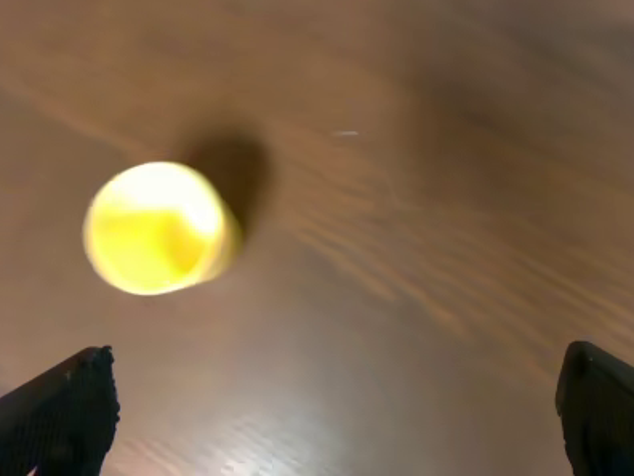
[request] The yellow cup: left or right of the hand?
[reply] left
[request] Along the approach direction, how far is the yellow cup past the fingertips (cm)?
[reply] 25.1
